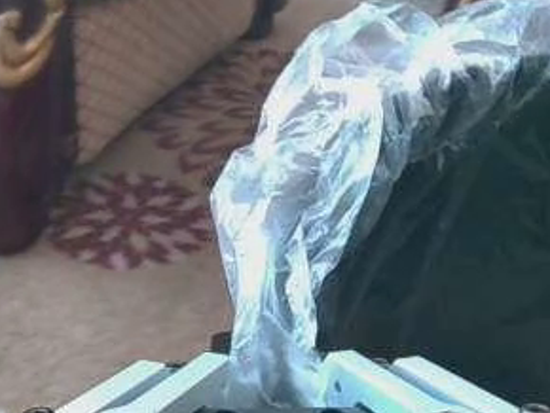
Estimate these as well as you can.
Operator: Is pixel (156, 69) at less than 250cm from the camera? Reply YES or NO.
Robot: YES
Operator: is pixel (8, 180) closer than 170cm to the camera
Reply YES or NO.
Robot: YES
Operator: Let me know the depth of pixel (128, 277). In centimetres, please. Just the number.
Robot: 88.3
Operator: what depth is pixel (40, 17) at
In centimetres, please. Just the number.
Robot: 75.9
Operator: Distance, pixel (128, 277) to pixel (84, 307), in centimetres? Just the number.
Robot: 7.1
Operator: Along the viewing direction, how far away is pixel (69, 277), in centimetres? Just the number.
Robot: 87.0
